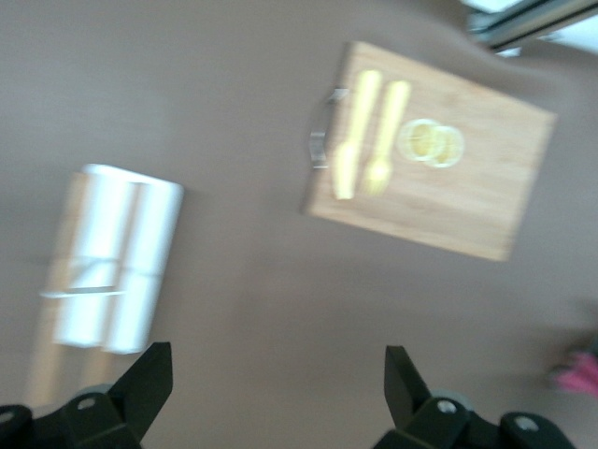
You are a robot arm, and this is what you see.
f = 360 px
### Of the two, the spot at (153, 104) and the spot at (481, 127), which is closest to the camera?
the spot at (153, 104)

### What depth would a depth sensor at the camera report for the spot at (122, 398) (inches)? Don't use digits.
four inches

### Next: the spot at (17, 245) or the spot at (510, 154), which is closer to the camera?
the spot at (17, 245)

